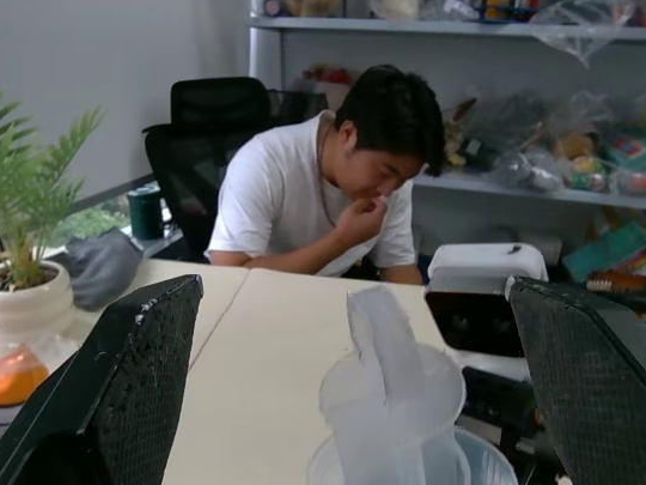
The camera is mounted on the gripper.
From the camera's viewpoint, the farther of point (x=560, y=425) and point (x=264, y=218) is point (x=264, y=218).
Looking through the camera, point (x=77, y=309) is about 57.1 centimetres away.
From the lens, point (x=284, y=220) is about 96.5 centimetres away.
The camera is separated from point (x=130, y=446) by 6.5 centimetres.
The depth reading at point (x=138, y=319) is 7.1 centimetres.
